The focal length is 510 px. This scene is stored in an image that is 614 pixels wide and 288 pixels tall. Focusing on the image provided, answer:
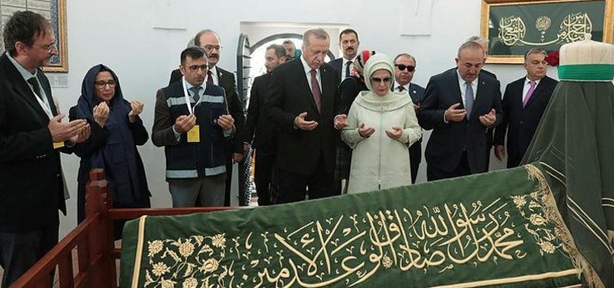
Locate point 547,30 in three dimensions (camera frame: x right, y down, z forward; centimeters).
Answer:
(230, -108, 479)

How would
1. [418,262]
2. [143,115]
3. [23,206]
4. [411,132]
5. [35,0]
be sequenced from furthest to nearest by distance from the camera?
[143,115] > [35,0] > [411,132] > [23,206] > [418,262]

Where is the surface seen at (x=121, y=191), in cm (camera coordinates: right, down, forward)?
(-116, 29, 318)

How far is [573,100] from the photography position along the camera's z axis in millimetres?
1741

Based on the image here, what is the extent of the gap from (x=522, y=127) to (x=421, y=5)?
185 centimetres

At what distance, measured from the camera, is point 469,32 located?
5107 millimetres

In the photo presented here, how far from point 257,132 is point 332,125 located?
0.91 m

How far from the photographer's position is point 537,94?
3980 millimetres

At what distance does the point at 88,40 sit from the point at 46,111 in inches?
82.1

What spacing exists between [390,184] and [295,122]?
2.27 ft

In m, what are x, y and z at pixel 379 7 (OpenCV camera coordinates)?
(0.76, -1.43, 5.29)

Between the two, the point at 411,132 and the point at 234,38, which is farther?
the point at 234,38

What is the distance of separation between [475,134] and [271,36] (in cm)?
293

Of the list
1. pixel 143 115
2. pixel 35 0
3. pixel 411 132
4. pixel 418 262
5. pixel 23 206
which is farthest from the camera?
pixel 143 115

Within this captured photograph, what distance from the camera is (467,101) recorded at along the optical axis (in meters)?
3.53

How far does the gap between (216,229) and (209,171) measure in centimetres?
144

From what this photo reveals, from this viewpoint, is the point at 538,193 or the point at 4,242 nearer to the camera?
the point at 538,193

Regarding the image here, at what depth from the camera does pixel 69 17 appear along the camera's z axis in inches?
163

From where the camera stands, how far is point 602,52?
5.61 ft

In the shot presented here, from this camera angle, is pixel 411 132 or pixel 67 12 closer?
pixel 411 132

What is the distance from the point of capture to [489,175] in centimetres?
197

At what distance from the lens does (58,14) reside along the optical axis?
4052 millimetres

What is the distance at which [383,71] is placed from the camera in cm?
302
